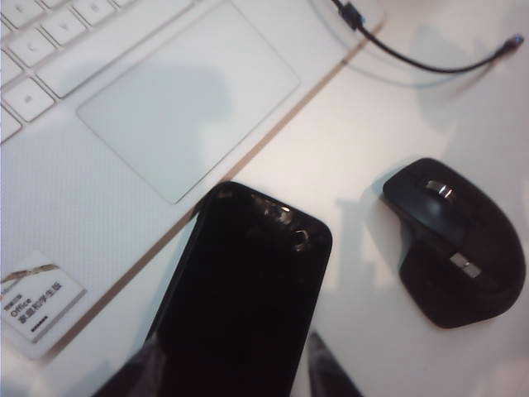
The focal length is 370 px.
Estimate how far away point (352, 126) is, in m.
0.258
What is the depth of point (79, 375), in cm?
18.0
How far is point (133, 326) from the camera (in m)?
0.191
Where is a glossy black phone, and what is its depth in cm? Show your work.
Location: (230, 326)
Opposite edges: (171, 281), (309, 321)
Size in pixels = sqrt((309 - 171)**2 + (321 - 281)**2) = 144 px
True size ~ 8.1 cm
Distance = focal length * true size / size in pixels = 370 * 8.1 / 144 = 20.8 cm
